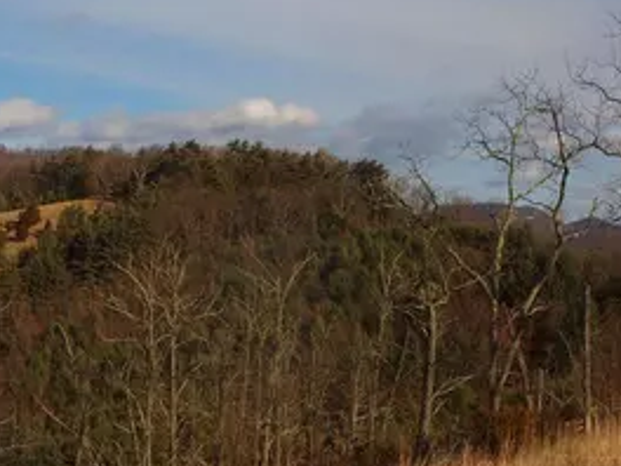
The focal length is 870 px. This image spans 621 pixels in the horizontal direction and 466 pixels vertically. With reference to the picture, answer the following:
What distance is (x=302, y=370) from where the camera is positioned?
41773 millimetres

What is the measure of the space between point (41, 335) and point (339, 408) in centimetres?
2323

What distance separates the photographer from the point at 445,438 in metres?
27.2

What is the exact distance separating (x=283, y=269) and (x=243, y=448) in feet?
70.7

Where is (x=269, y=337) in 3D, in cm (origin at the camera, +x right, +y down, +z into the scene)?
(-198, 498, 4072)

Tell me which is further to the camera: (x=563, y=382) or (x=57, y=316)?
(x=57, y=316)

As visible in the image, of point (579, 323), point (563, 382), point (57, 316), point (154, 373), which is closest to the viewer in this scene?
point (154, 373)

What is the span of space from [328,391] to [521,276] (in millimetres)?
13799

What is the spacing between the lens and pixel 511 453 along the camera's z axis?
9.77m

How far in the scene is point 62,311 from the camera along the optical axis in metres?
60.2

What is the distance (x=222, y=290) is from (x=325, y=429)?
48.8 feet

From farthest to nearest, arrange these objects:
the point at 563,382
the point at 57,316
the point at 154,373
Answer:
the point at 57,316 → the point at 563,382 → the point at 154,373

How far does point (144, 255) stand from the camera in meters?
57.6

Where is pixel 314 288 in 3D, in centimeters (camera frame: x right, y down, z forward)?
(18, 367, 5670)

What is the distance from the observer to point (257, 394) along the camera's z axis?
3776 centimetres

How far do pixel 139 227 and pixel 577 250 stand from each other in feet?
108

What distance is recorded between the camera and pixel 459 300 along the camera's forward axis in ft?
167

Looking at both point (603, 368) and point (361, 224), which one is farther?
point (361, 224)

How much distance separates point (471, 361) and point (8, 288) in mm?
33844

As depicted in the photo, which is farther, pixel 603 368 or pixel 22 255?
pixel 22 255

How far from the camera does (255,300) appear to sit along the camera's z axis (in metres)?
42.2

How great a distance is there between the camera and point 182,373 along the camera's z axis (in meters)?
40.8

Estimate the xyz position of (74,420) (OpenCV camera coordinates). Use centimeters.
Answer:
(-1134, 898, 4075)
